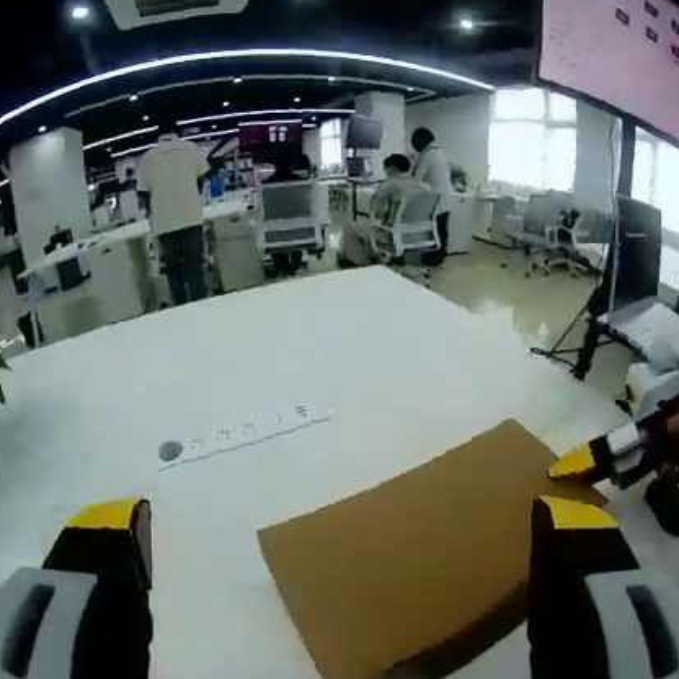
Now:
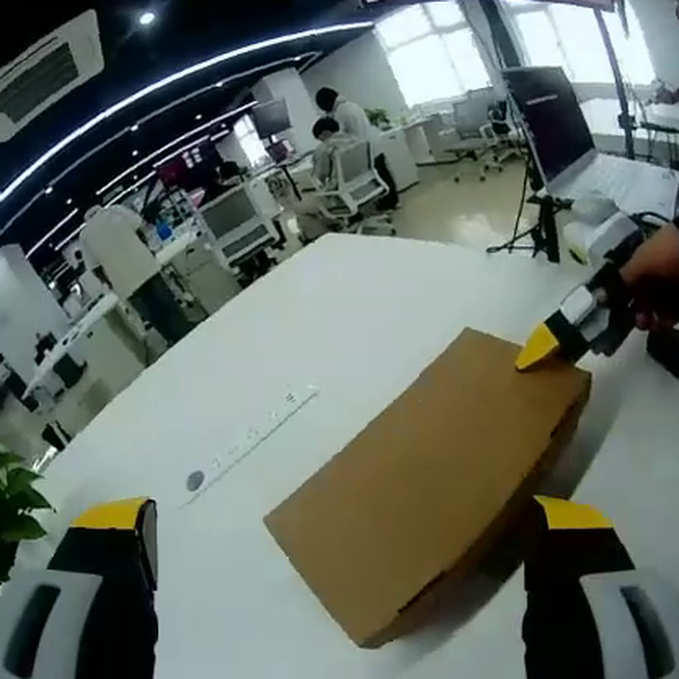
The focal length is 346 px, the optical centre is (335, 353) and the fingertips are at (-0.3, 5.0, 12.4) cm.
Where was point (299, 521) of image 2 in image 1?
[293, 549]
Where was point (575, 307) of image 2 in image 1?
[620, 439]
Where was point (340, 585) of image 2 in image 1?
[327, 630]
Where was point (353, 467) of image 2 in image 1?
[359, 518]
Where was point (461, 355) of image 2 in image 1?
[496, 443]
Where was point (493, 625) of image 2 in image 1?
out of view
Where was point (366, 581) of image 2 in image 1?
[356, 634]
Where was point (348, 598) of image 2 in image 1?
[331, 645]
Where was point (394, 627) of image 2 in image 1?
out of view
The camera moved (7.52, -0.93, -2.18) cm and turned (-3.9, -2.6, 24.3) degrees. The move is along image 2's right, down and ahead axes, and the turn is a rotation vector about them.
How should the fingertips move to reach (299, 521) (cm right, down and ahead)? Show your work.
In image 1: (293, 549)
Lens distortion: too large to triangulate
Depth by eye ~ 27.5 cm
Right of the camera ~ -3.1 cm
Down from the camera ~ 14.6 cm
Offset = (right, down, depth) - fingertips = (-3.1, 14.6, 27.5) - (-0.3, 5.0, 12.4) = (-2.8, 9.6, 15.1) cm
Would the fingertips close on that exact spot? no
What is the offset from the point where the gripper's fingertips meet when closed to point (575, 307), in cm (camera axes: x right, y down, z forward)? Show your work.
In image 1: (620, 439)
Lens distortion: too large to triangulate
Depth by eye ~ 23.8 cm
Right of the camera ~ 20.2 cm
Down from the camera ~ -3.9 cm
Offset = (right, down, depth) - fingertips = (20.2, -3.9, 23.8) - (-0.3, 5.0, 12.4) = (20.5, -8.9, 11.4) cm
Would the fingertips close on that exact spot? no
